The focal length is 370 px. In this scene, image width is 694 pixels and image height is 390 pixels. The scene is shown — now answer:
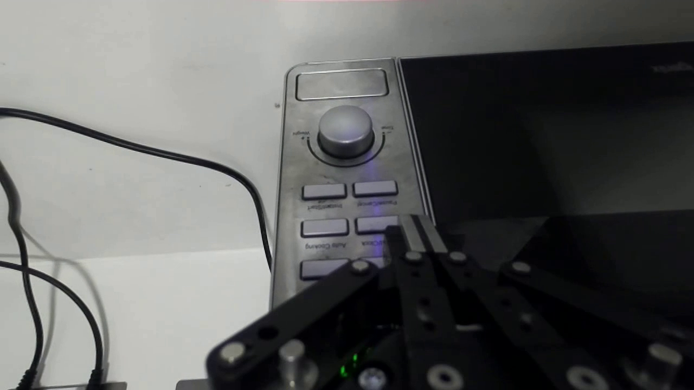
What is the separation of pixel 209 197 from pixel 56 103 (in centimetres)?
16.1

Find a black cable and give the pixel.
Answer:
(179, 157)

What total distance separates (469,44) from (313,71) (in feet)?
0.38

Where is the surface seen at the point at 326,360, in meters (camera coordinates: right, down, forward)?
(-0.004, 0.046, 0.102)

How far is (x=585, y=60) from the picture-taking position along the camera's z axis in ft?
0.82

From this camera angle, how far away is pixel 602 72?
0.796 feet

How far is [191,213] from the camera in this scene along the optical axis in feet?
1.43

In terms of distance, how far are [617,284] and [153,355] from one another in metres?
0.48

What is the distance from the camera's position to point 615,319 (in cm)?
9.4

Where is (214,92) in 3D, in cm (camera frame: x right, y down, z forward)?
(-10.0, -8.0, 29.3)

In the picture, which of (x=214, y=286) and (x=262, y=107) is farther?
(x=214, y=286)

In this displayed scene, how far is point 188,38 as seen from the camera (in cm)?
25.5

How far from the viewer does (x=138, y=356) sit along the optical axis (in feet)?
1.48

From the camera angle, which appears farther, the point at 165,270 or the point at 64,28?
the point at 165,270

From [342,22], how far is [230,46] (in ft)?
0.26

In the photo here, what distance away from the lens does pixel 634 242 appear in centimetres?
17.7

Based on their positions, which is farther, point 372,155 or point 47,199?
point 47,199

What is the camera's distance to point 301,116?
0.23 metres
